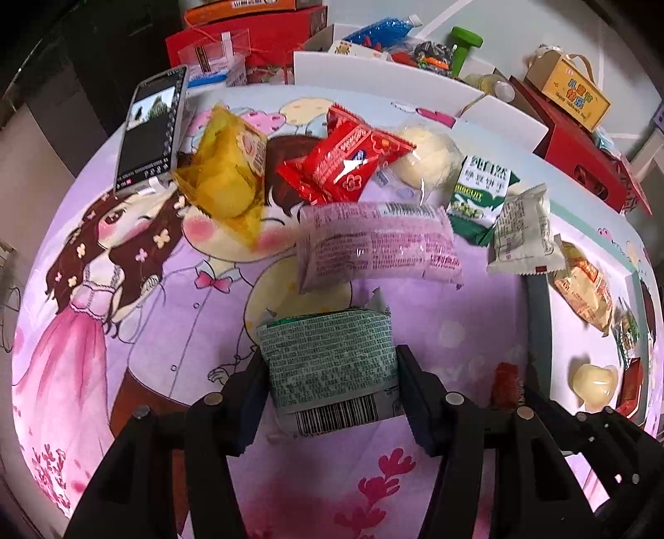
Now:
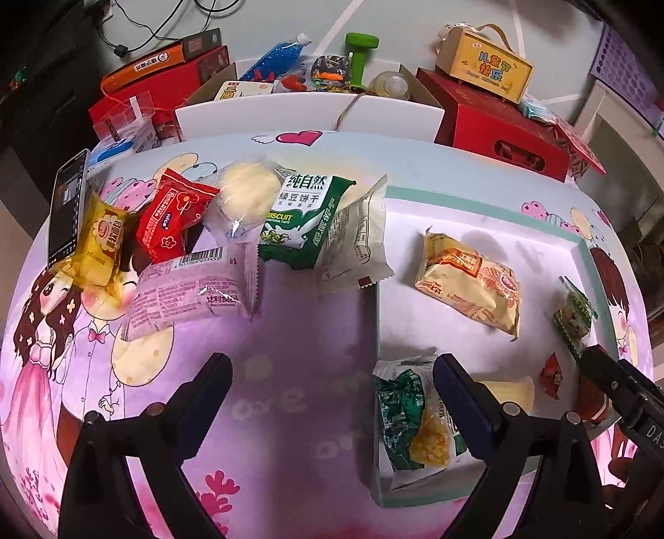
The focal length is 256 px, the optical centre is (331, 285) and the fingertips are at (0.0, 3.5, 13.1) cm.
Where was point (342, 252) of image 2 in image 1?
[526, 241]
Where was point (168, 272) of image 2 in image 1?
[377, 216]
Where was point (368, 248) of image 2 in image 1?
[551, 244]
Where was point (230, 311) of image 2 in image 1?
[442, 275]
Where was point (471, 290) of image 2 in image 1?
[587, 292]
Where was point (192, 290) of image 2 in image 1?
[417, 244]
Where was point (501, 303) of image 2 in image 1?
[602, 306]
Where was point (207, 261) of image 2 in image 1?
[424, 217]
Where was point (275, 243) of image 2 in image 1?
[467, 216]
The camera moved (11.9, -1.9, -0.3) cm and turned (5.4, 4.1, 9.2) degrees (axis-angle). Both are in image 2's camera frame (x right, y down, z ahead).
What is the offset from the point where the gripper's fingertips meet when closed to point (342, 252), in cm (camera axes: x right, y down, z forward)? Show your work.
In image 1: (526, 241)
Lens distortion: too large to triangulate
Estimated depth ≈ 15.8 cm
Right of the camera = (x − centre x) × depth / focal length = (342 − 331) × 15.8 / 256 = 0.7 cm
Down from the camera = (y − centre y) × depth / focal length = (252 − 285) × 15.8 / 256 = -2.0 cm
From the fingertips = (right, down, depth) − fingertips = (0.7, -2.0, 15.8) − (0.0, 3.5, 13.1) = (0.7, -5.5, 2.7) cm
Would closing now pinch that exact spot? no
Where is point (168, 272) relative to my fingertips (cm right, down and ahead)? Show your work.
In image 1: (377, 216)
Lens distortion: too large to triangulate
Estimated depth ≈ 14.4 cm
Right of the camera ≈ -10.7 cm
Down from the camera ≈ -0.9 cm
From the fingertips = (right, down, depth) − fingertips = (-10.7, -0.9, 14.4) − (0.0, 3.5, 13.1) = (-10.7, -4.4, 1.3) cm
Would closing now pinch that exact spot? no
